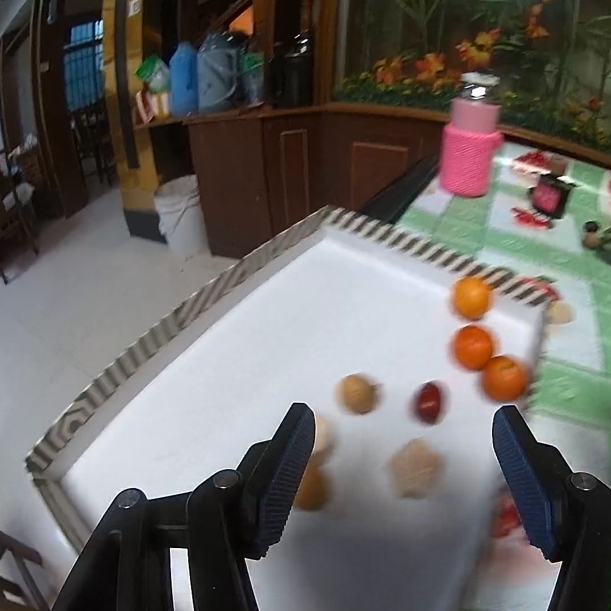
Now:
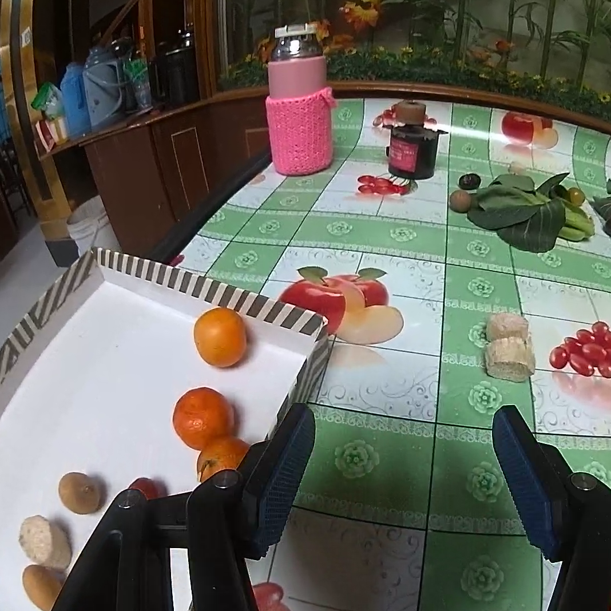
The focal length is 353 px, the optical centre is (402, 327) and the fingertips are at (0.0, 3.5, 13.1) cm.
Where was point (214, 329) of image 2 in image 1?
[474, 290]
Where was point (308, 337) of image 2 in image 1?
[533, 308]
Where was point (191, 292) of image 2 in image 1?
[440, 263]
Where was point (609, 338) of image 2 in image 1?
out of view
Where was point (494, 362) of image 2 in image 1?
out of view
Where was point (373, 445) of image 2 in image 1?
[572, 381]
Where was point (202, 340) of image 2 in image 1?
[464, 296]
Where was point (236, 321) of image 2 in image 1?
[489, 288]
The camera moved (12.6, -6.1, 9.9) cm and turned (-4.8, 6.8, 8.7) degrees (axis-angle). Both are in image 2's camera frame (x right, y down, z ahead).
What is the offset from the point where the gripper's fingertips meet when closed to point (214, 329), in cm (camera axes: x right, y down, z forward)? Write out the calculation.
Match in image 1: (474, 290)
Lens distortion: too large to triangulate
Estimated depth ≈ 17.6 cm
Right of the camera ≈ -10.4 cm
Down from the camera ≈ 0.1 cm
Offset = (right, down, depth) - fingertips = (-10.4, 0.1, 17.6) - (0.0, 3.5, 13.1) = (-10.4, -3.4, 4.5) cm
Between the fingers? no
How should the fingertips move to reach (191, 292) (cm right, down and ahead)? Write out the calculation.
Match in image 1: (440, 263)
Lens distortion: too large to triangulate
Estimated depth ≈ 20.2 cm
Right of the camera ≈ -13.9 cm
Down from the camera ≈ -2.3 cm
Offset = (right, down, depth) - fingertips = (-13.9, -2.3, 20.2) - (0.0, 3.5, 13.1) = (-13.9, -5.8, 7.1) cm
Between the fingers? no
